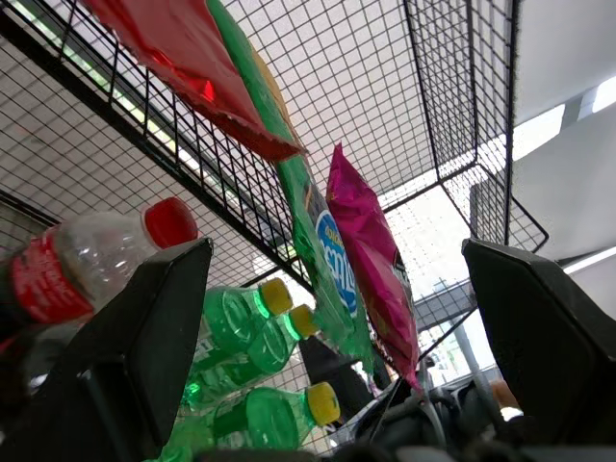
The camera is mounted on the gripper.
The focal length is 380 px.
Which has more distance from the camera: the surface at x=11, y=265 or the surface at x=123, y=423? surface at x=11, y=265
please estimate depth for the surface at x=111, y=188
Give it in centimeters. Round it. Just the number. 44
Tell me how far into the scene the surface at x=216, y=446 sits, measured from the camera. Give it in centimeters. Round it. Just the number. 28
How far from the camera would you say the surface at x=133, y=387 is, in centimeters? Round it. Just the number. 6
Is the surface at x=100, y=174 further away from the camera than the surface at x=146, y=239? yes
What's the length of the vector from the surface at x=100, y=174 to the surface at x=146, y=239, in centimeters? Round it. Just the number. 27
Find the distance between the surface at x=11, y=265 and the surface at x=216, y=446. Give it in centimeters. Round it. Just the number. 18
